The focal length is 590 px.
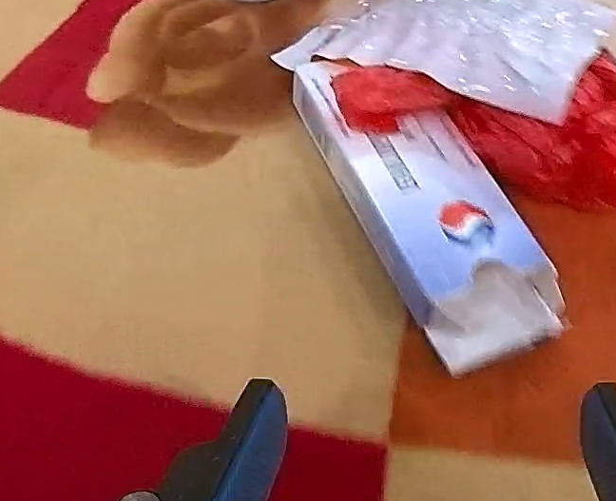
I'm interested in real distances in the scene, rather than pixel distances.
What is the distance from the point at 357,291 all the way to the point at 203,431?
0.207 ft

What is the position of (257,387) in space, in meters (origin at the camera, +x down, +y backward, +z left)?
(0.028, -0.119, 0.011)

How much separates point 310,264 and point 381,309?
0.086 ft

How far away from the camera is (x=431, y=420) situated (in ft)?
0.509

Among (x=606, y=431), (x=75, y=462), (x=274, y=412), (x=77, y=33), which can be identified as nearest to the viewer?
(x=606, y=431)

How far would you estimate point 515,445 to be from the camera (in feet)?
0.496

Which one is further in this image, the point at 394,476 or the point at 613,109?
the point at 613,109

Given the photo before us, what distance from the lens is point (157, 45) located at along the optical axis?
0.238m

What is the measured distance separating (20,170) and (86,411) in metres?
0.093

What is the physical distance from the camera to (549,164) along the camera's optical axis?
17.9 centimetres

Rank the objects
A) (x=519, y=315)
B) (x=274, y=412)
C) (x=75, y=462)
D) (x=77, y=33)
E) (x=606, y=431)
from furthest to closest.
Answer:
1. (x=77, y=33)
2. (x=519, y=315)
3. (x=75, y=462)
4. (x=274, y=412)
5. (x=606, y=431)

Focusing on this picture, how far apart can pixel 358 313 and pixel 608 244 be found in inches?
3.94

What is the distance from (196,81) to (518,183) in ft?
0.429

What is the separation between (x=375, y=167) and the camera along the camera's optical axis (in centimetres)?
18.2

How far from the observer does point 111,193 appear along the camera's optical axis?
0.190m

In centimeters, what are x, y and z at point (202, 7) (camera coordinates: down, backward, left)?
(-11.3, -25.9, 5.4)

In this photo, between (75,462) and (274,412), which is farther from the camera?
(75,462)

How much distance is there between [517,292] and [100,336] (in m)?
0.122

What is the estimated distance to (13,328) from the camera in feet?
0.520

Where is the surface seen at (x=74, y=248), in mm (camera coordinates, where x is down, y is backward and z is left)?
(-1, -176, 75)

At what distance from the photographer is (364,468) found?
146 millimetres

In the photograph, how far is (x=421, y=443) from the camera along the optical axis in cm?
15.1
